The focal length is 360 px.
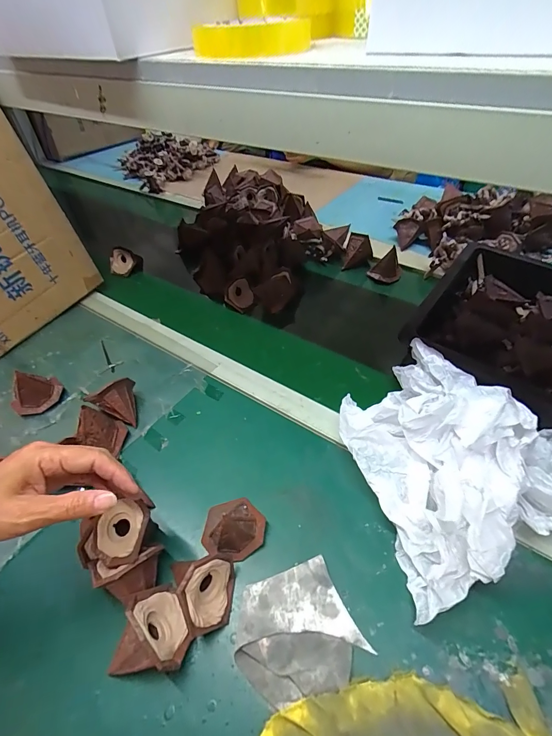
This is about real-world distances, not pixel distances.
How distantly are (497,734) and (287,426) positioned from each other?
1.064 ft

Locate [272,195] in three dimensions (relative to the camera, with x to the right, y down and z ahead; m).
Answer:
(-0.009, -0.439, 0.906)

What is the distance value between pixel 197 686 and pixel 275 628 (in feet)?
0.256

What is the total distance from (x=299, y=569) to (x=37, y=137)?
1.745m

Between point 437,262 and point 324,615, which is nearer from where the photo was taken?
point 324,615

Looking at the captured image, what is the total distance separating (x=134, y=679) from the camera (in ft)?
1.018

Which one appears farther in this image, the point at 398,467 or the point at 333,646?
the point at 398,467

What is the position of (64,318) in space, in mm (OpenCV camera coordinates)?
(-396, -92, 664)

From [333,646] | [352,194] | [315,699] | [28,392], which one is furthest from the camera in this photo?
[352,194]

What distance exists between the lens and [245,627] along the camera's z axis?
0.317 metres

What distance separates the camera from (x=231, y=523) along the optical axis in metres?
0.344

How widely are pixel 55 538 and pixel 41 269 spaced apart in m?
0.457

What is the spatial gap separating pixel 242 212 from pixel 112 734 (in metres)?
0.834

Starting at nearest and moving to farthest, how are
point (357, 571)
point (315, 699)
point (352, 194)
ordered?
point (315, 699) → point (357, 571) → point (352, 194)

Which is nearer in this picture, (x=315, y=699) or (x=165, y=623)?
(x=315, y=699)

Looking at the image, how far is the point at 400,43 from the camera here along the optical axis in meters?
0.328

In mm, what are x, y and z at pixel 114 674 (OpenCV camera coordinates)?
(-140, 266, 308)

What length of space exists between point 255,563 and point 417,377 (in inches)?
11.16

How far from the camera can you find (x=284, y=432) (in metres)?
0.473

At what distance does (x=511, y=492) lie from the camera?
0.321m

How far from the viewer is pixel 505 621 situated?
323mm

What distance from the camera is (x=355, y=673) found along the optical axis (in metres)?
0.298

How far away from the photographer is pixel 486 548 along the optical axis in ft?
1.009
